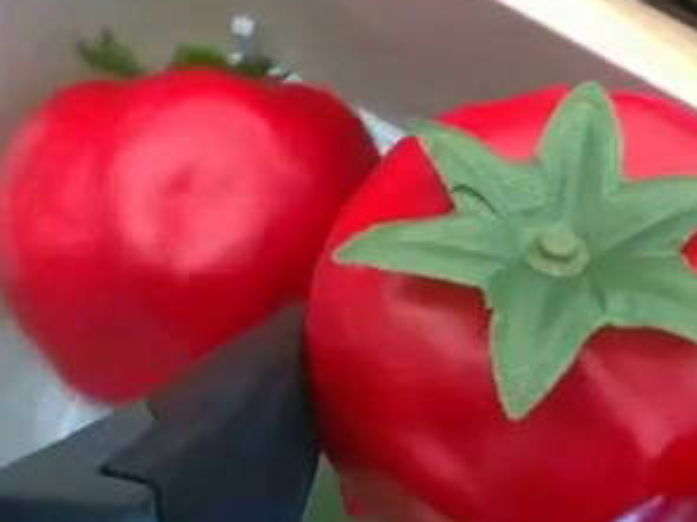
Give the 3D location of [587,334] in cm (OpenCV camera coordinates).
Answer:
(2.4, 0.7, 7.5)

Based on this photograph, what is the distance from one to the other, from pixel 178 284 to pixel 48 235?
0.070ft

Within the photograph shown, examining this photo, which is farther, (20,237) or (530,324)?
(20,237)

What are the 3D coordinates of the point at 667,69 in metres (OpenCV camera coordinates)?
(0.084, -0.050, 0.189)

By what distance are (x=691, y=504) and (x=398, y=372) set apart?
0.111 ft

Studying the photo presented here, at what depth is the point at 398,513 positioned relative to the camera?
3.59 inches

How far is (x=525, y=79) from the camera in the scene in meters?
0.142

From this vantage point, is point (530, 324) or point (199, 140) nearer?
point (530, 324)

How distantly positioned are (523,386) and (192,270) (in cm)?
6.0

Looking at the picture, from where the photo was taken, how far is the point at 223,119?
0.124m

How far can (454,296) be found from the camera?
0.271 ft

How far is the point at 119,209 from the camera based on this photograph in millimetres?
119

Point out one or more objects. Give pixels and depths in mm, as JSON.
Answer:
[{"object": "red tomato", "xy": [549, 367], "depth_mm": 74}]

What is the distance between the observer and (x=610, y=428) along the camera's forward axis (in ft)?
0.248

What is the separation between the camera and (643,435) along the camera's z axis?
75 mm

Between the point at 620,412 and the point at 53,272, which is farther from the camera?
the point at 53,272

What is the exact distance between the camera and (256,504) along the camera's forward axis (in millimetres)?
80

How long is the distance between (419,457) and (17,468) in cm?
3.7
